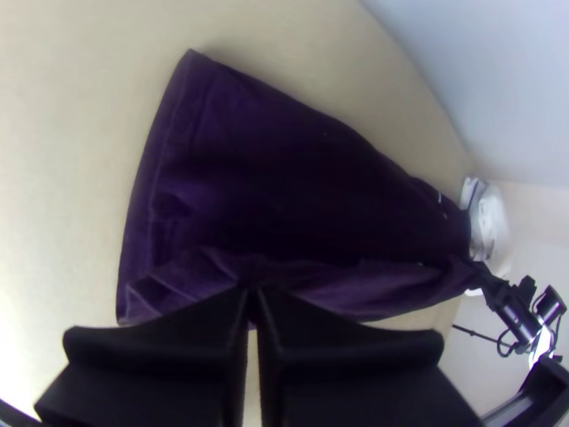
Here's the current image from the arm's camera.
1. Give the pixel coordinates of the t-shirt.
x=271, y=174
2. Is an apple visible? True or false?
False.
